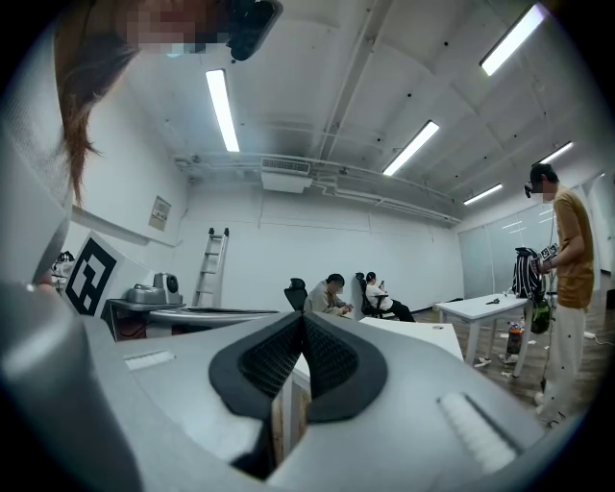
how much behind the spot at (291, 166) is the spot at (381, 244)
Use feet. 2.7
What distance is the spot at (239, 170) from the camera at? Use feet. 8.7
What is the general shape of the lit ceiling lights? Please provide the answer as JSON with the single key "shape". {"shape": "long rectangle"}
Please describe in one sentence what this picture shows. The picture is a fisheye view past a grey and black gripper into a white-walled room with bright ceiling lights, where two people are seated in the background, one person wearing a headset stands at a table on the right, and another person is partly visible very close at the upper left.
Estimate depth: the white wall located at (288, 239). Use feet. 9.3
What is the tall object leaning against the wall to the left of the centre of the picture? It is a ladder.
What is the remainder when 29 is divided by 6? The remainder is 5.
